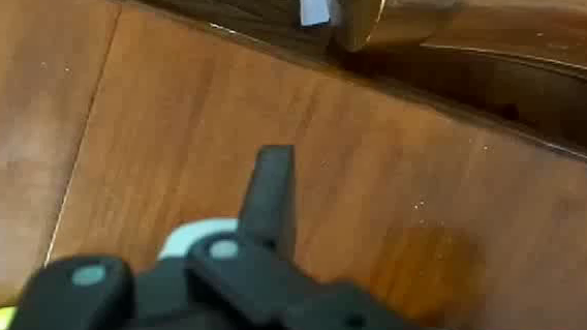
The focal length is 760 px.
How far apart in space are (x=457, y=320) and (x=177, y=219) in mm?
233

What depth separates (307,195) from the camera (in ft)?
1.866

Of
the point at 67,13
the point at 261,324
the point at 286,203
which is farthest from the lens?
the point at 67,13

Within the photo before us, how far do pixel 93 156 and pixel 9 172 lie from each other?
0.198 feet

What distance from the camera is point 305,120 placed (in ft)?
1.798

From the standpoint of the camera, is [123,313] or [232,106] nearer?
[123,313]

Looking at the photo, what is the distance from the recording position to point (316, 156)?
1.830ft

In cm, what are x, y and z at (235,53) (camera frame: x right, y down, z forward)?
(-4.0, -7.9, 53.1)

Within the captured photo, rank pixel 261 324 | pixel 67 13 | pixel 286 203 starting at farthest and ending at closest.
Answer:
pixel 67 13
pixel 286 203
pixel 261 324

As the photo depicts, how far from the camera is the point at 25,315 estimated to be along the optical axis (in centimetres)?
10.5

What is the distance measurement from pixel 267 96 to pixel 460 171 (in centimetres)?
15.5

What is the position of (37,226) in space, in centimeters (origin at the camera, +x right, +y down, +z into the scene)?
(-18.5, 4.3, 57.9)

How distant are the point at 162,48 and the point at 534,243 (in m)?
0.316

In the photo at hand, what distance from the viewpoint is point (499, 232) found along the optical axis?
580 mm

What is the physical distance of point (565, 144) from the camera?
1.884 feet

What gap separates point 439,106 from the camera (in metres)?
0.563

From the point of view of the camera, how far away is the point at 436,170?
562 millimetres

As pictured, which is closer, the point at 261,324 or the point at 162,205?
the point at 261,324

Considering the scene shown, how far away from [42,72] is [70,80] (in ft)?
0.062

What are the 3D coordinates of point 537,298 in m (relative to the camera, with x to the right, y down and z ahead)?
(0.195, 0.106, 0.600)

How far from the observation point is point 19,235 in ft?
1.911

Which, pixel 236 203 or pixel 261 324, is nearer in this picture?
pixel 261 324

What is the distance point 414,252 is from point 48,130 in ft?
0.930
